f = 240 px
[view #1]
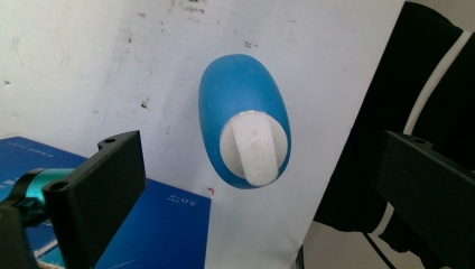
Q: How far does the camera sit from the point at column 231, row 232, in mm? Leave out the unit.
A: 332
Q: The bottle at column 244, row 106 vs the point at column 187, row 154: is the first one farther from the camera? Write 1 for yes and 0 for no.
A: 0
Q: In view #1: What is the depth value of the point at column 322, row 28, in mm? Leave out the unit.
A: 295
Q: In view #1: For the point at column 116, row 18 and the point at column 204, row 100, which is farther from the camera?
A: point at column 116, row 18
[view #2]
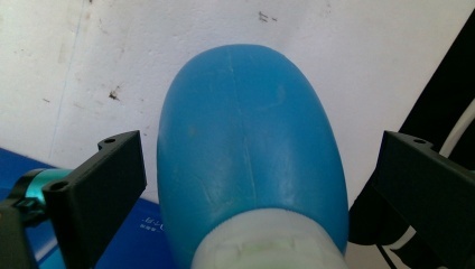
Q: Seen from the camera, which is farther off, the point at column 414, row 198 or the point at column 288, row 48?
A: point at column 288, row 48
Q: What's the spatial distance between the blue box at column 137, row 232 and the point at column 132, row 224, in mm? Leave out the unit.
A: 9
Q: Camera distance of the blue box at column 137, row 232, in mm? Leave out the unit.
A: 198
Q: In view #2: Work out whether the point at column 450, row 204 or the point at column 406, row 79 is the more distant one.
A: point at column 406, row 79
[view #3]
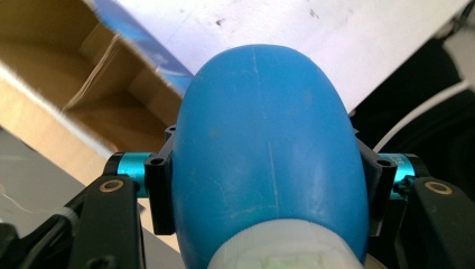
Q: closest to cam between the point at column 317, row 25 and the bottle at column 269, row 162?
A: bottle at column 269, row 162
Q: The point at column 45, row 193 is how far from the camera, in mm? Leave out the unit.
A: 1153
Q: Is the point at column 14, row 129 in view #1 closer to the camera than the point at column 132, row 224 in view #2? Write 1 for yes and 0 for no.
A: 0
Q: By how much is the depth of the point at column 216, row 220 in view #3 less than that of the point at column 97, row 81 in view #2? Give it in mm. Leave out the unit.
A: 145
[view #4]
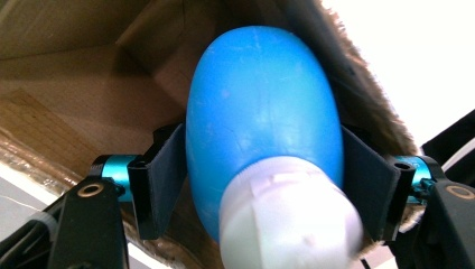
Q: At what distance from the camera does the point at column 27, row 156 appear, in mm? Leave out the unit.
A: 74
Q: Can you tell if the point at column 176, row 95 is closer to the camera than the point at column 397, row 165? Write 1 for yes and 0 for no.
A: 0
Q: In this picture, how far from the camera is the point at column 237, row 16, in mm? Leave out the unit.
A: 209
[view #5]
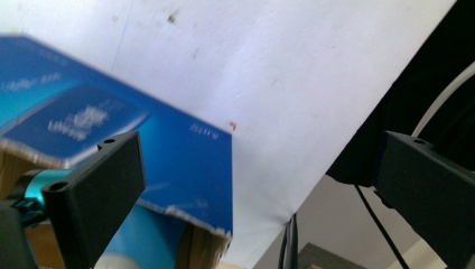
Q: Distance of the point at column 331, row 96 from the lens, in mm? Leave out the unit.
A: 294
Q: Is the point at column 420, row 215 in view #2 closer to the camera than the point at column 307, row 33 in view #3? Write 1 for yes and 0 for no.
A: 1
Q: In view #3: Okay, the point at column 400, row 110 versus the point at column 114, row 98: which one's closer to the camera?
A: point at column 114, row 98
